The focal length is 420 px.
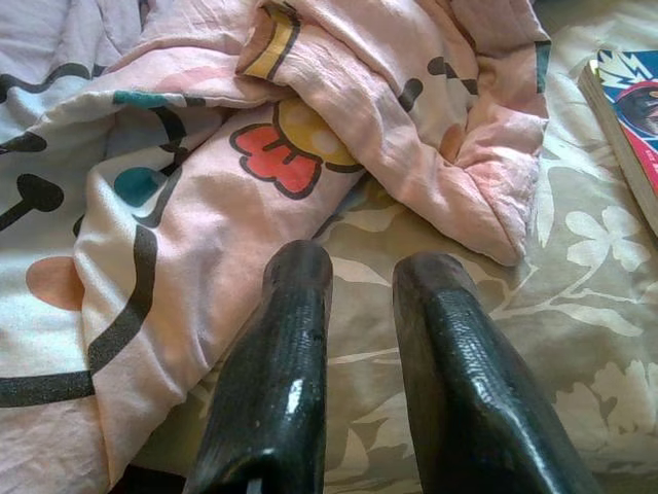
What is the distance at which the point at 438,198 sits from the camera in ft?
0.70

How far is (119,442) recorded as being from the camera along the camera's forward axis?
0.17 meters

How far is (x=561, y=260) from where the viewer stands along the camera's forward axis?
216 mm

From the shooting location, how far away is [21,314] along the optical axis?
0.17m

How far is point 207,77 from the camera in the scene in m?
0.22

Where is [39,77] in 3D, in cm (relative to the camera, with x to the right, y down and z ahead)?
(-16.1, -9.6, 23.0)

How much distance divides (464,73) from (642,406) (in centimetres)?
20.5

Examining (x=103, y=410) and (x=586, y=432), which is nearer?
(x=103, y=410)

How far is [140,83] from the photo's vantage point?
20.3 cm

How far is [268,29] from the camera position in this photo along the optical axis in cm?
22.5

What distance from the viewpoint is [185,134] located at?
0.718 ft

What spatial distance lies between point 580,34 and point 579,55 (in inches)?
1.00

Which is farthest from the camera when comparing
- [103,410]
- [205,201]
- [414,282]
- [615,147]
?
[615,147]

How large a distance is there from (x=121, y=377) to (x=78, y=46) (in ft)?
0.68

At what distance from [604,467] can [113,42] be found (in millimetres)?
388

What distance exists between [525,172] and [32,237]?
245 millimetres

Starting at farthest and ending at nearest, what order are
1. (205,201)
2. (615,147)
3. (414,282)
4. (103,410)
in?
(615,147), (205,201), (103,410), (414,282)

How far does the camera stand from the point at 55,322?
0.17 metres

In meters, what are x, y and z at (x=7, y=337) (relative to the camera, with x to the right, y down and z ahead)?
(-0.125, 0.035, 0.161)

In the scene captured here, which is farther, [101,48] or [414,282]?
[101,48]

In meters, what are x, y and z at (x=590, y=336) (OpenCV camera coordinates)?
(0.133, 0.044, 0.205)

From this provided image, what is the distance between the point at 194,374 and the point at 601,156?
0.862 ft
